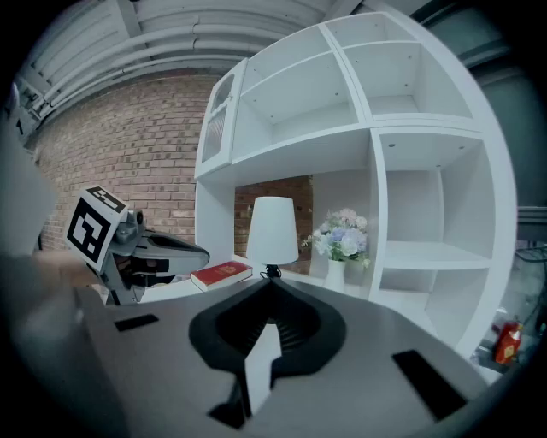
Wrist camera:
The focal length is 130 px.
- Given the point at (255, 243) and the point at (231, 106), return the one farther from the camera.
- The point at (231, 106)
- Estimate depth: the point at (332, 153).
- 31.0 centimetres
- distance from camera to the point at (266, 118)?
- 54.2 centimetres
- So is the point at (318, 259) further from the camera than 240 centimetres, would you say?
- No
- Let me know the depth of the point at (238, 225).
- 86.2 centimetres
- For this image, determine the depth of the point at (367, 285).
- 22.7 centimetres
